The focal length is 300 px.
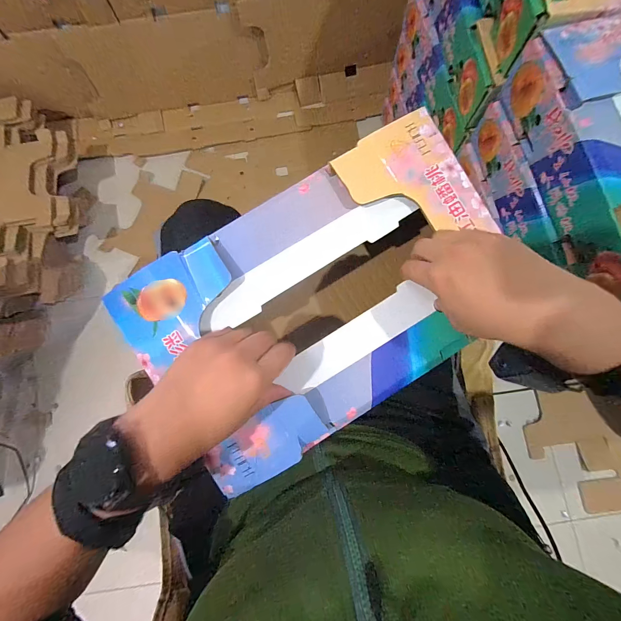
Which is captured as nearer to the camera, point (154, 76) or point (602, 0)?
point (602, 0)

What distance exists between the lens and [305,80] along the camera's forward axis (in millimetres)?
1005

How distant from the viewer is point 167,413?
221 mm

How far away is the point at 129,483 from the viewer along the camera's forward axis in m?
0.20

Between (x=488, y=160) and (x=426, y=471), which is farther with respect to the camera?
(x=488, y=160)

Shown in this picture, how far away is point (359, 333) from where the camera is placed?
1.074 ft

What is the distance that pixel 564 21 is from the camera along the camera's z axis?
0.40m

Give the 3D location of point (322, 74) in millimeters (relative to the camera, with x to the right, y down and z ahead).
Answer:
(41, -798, 1018)

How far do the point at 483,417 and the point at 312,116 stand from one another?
1.07 m

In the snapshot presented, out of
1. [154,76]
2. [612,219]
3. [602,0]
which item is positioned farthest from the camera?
[154,76]

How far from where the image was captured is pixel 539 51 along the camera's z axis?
402 millimetres

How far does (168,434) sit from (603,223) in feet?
1.70

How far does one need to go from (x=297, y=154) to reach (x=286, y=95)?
20.8 centimetres

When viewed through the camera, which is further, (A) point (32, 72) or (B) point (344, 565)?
(A) point (32, 72)

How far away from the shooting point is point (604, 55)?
0.38 m

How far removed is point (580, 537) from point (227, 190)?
1.42 m

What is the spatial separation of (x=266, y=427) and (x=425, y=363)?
18.1cm

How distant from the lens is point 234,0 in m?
0.84

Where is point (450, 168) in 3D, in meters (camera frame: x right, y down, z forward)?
(0.153, -0.155, 0.328)

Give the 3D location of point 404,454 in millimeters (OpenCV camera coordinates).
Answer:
(114, 176, 367)

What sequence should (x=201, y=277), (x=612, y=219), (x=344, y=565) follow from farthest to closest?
(x=612, y=219), (x=201, y=277), (x=344, y=565)

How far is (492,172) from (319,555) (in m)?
0.63

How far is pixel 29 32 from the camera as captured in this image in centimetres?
82.8
